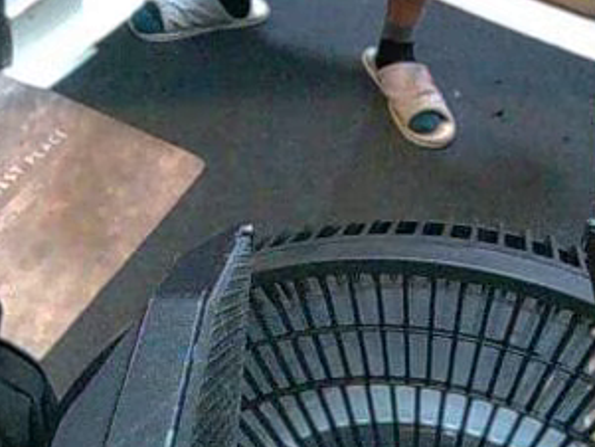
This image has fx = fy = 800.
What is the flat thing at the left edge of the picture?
A brown panel with pale lettering
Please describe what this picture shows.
A black grille of radiating slats fills the lower part of the view, with a brown panel to the left and someone's feet in open-toed footwear on a dark floor beyond.
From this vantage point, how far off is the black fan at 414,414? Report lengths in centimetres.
30.6 cm
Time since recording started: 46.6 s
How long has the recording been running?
The recording has been running for 46.6 seconds.
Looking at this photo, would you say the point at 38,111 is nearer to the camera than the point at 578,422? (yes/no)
no
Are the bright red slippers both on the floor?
The slippers are pale, not red.
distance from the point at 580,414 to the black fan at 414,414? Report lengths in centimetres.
6.0 cm
